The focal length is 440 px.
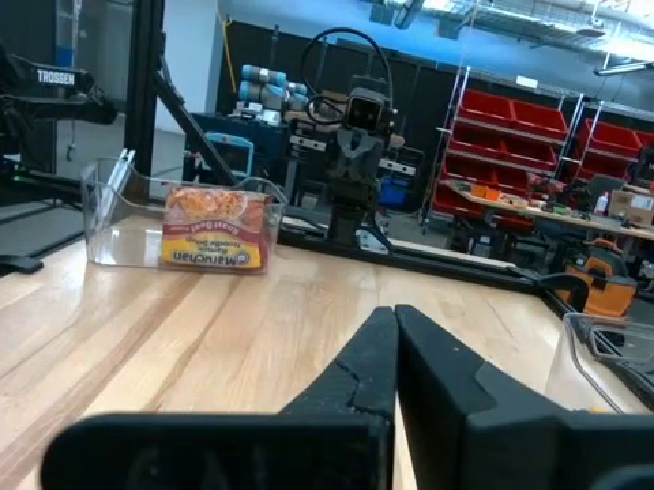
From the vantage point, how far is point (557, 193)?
10.331 feet

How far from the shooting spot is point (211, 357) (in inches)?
16.13

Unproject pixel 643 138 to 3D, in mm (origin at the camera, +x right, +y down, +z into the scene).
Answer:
(2948, -995, 3928)

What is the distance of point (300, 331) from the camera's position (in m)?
0.486

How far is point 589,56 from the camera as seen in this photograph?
4.564 meters

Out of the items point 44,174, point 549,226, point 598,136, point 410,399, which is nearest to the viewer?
point 410,399

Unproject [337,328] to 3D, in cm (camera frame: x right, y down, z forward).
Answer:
(1.2, 9.6, 50.5)

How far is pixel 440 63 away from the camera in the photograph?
13.804 ft

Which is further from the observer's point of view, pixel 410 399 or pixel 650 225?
pixel 650 225

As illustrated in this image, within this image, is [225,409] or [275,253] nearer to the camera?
[225,409]

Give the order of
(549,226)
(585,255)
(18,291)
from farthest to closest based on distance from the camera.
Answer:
(549,226) > (585,255) > (18,291)

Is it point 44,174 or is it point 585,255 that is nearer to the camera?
point 44,174

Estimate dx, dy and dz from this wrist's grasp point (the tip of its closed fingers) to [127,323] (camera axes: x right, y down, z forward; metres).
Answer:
(-0.210, 0.058, 0.330)

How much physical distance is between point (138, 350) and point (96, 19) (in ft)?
16.693

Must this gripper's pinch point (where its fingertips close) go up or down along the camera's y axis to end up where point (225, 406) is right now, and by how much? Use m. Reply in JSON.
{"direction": "down", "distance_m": 0.109}

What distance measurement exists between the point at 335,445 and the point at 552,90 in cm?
500.6

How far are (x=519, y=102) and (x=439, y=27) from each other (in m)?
1.338

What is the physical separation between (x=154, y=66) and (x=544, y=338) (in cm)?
70.0

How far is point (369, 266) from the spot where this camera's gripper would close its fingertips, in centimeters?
62.8

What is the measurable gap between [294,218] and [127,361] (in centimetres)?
53.4

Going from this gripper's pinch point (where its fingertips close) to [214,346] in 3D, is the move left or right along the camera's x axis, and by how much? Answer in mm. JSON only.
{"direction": "left", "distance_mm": 123}

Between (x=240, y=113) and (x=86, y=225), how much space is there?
102.06 inches

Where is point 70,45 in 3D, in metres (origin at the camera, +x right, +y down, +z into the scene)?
(-2.458, -1.913, 4.321)

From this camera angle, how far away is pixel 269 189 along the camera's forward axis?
687 mm

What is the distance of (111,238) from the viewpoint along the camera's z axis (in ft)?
1.767

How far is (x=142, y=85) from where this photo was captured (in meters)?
0.694

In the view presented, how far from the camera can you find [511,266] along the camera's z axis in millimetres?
834
